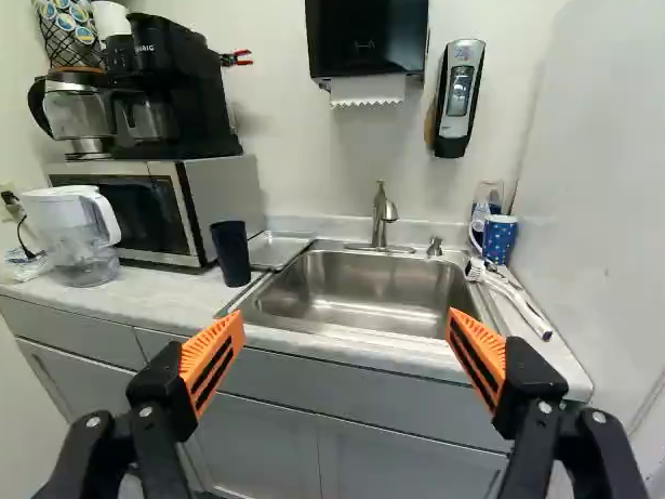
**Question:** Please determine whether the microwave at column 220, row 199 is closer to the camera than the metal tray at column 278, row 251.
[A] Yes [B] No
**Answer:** [A]

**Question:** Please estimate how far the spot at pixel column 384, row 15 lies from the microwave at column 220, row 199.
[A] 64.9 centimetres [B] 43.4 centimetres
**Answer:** [A]

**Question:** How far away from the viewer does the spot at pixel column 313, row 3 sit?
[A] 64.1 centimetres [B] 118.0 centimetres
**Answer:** [A]

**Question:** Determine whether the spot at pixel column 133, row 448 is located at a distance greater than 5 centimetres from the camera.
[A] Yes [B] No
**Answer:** [A]

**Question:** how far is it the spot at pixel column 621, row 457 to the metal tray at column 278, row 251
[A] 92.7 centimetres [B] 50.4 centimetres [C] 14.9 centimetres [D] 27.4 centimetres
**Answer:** [A]

